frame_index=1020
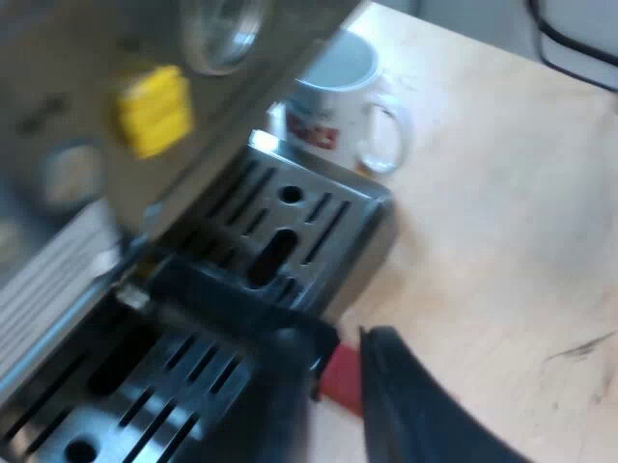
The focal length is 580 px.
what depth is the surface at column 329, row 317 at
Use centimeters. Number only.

39.8

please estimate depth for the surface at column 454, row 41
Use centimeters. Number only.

64.0

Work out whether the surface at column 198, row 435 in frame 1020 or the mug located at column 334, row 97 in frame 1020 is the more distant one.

mug located at column 334, row 97 in frame 1020

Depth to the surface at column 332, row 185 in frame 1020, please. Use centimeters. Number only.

43.1

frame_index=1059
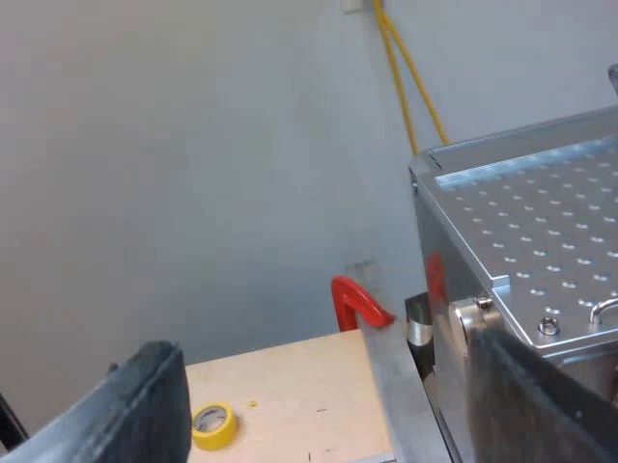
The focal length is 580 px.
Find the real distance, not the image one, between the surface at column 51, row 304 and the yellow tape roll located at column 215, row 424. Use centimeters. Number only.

32.2

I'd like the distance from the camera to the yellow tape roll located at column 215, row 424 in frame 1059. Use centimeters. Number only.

69.2

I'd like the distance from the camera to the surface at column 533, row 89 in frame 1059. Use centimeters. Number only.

76.3

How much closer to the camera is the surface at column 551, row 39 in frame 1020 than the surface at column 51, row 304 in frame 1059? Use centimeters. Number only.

12.6

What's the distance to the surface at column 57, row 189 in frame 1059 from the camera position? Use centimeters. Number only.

75.6

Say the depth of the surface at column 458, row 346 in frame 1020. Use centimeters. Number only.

42.5

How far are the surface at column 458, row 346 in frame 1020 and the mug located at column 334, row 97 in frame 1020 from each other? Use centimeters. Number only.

20.5

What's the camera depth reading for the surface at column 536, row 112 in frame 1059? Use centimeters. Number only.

78.0

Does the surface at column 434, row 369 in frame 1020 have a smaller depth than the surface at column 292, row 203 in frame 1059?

Yes.

